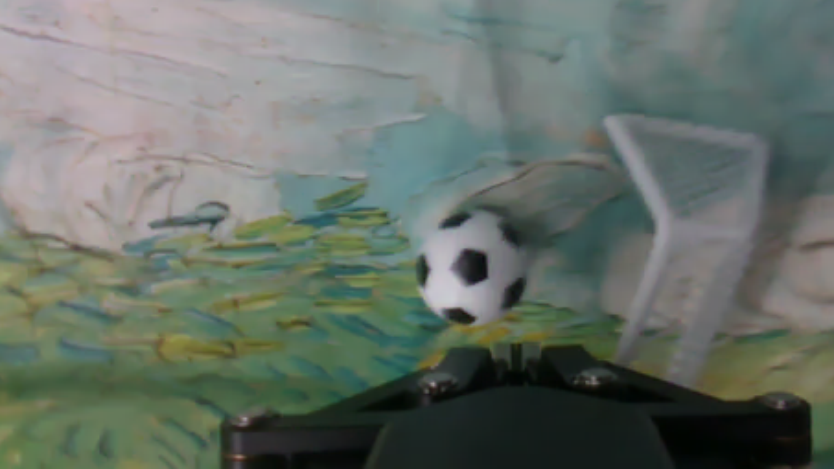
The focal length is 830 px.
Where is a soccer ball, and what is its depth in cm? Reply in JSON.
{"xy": [472, 260], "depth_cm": 25.5}
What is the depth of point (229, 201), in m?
0.283
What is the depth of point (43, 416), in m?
0.309
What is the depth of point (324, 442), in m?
0.116
